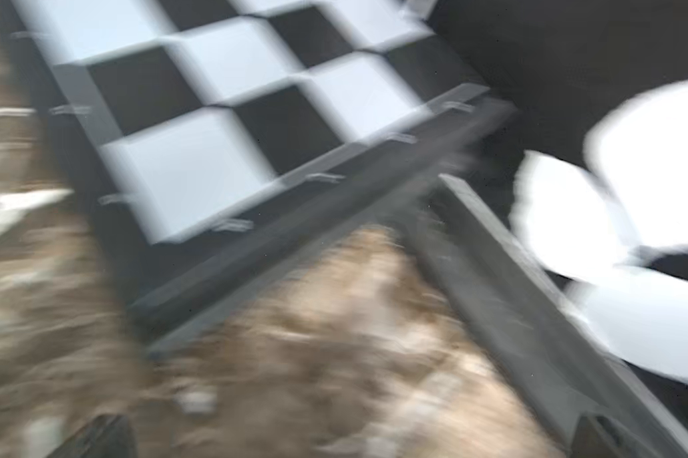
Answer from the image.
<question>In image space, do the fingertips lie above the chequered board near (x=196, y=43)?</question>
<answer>no</answer>
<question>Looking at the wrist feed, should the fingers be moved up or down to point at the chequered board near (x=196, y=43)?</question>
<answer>up</answer>
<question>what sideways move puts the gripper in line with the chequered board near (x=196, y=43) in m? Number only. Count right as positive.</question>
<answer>-0.065</answer>
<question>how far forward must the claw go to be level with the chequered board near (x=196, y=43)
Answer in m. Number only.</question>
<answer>0.131</answer>
